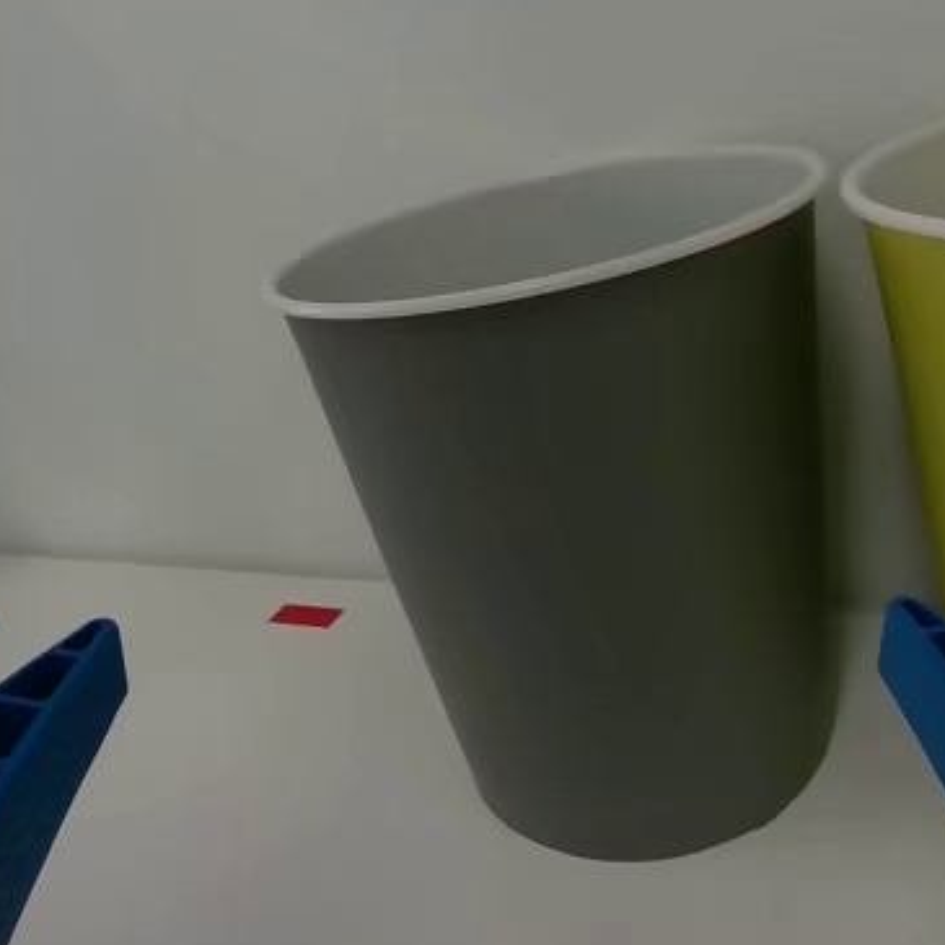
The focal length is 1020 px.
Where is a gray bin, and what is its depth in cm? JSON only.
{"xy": [589, 511], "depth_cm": 31.9}
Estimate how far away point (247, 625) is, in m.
0.604
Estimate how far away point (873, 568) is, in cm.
47.3
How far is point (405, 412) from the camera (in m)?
0.317
